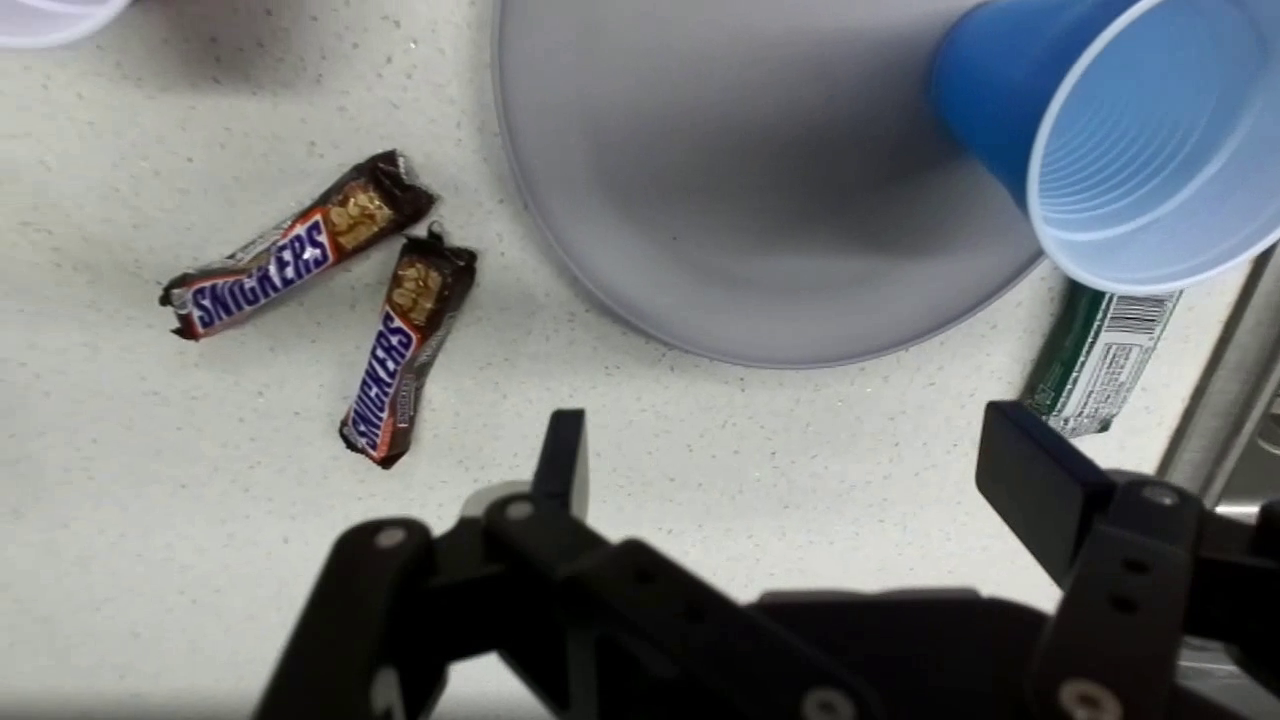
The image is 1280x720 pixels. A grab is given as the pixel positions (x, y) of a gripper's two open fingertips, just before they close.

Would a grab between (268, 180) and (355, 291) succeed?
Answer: Yes

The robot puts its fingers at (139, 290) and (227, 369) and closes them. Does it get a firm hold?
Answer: No

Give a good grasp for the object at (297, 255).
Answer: [[267, 203], [334, 287]]

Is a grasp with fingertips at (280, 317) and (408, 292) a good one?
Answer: No

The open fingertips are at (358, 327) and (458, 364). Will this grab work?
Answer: Yes

